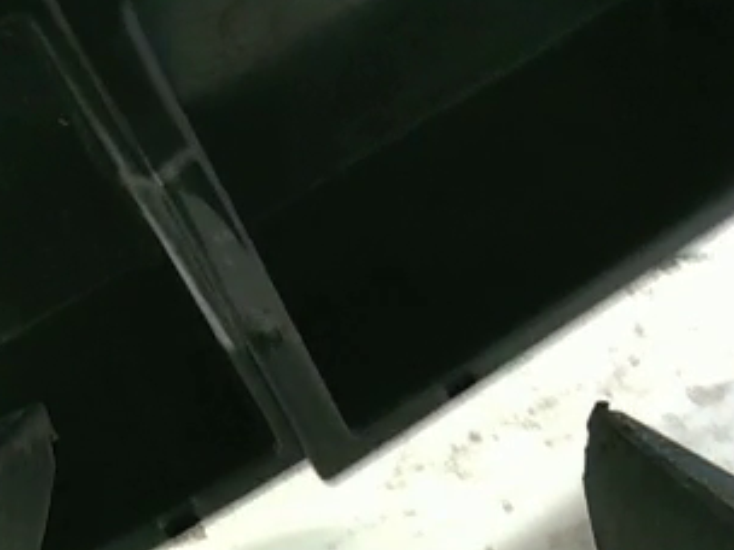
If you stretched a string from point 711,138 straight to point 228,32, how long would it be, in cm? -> 11.9
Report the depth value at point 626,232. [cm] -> 22.2
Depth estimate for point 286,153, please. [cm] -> 24.6
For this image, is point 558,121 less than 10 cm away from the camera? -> No.
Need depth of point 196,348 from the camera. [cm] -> 22.2
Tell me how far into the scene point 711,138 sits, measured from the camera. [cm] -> 23.4
